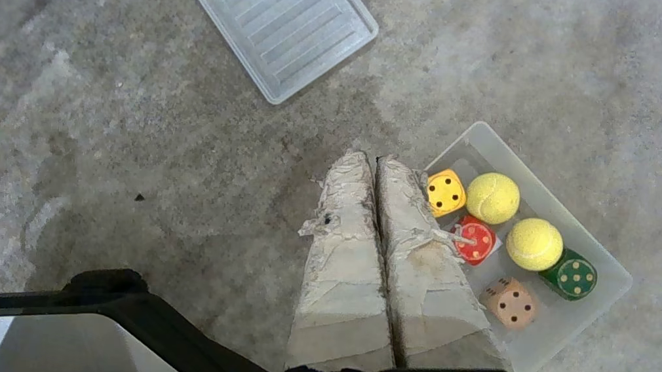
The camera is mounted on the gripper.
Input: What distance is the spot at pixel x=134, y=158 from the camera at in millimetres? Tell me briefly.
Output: 603 mm or so.
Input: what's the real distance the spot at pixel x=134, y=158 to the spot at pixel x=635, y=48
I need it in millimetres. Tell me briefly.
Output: Just about 706 mm.
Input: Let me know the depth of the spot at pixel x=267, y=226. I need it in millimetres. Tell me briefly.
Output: About 584 mm from the camera.
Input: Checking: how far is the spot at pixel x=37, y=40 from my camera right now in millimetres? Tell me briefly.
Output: The camera is 622 mm from the spot at pixel x=37, y=40.
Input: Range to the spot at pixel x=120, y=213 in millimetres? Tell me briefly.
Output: Depth: 601 mm.
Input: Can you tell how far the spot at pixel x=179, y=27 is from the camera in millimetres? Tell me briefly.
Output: About 605 mm from the camera.
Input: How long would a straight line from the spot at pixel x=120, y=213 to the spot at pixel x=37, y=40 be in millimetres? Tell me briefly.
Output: Estimated: 287 mm.
